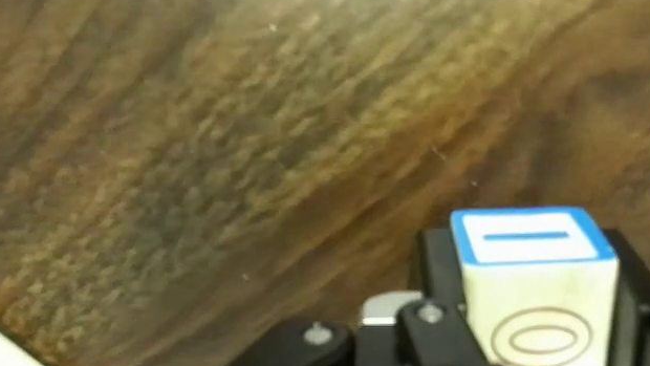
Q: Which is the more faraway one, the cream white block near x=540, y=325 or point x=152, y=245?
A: I think point x=152, y=245.
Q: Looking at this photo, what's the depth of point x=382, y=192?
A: That's 177 mm.
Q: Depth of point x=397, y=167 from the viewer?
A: Close to 175 mm.
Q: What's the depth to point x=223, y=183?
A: 178 mm or so.
